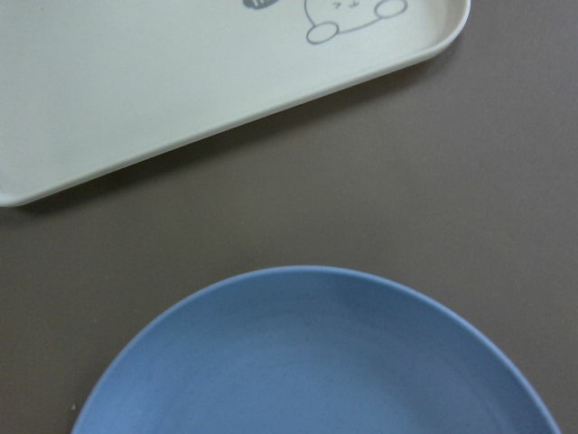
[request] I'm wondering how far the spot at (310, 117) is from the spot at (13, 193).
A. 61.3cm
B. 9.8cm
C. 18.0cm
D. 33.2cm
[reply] C
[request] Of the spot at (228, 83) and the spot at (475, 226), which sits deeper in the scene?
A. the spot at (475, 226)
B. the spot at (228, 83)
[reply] B
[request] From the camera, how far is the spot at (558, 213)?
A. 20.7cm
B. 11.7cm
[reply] A
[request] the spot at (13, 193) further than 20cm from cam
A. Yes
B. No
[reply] A
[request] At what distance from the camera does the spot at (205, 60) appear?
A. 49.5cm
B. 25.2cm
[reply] B
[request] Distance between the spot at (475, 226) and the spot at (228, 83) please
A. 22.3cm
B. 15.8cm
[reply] B
